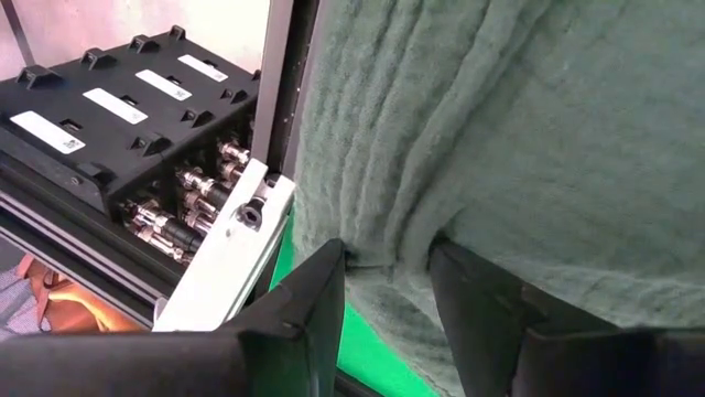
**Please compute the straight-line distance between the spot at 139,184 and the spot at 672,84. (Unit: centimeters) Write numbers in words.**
twenty-six centimetres

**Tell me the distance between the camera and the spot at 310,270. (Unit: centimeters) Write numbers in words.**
eight centimetres

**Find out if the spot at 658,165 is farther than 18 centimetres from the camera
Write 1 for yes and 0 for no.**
0

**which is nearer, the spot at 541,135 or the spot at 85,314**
the spot at 541,135

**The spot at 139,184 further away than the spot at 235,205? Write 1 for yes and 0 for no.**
1

